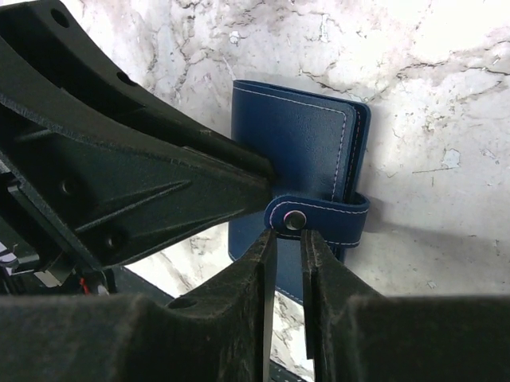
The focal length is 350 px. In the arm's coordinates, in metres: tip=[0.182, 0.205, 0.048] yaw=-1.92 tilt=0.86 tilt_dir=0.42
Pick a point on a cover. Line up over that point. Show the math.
Cover: at (324, 215)
Going straight down, the gripper lands at: (295, 233)
Offset right in the picture ~ 0.010 m
Offset up in the picture ~ 0.008 m
Picture right, in the arm's axes = (cos(yaw), sin(yaw)) = (cos(-1.92), sin(-1.92)) = (-0.342, -0.940)
Picture up, in the arm's axes = (-sin(yaw), cos(yaw)) = (0.940, -0.342)
Move = offset right * picture right + offset up * picture up = 0.010 * (-0.342, -0.940) + 0.008 * (0.940, -0.342) = (0.004, -0.012) m
New position = tip + move = (0.182, 0.205) + (0.004, -0.012) = (0.186, 0.193) m
Length of the move = sqrt(0.004**2 + (-0.012)**2) = 0.013 m
Lined up already (within 0.02 m)? 0.013 < 0.02, so yes
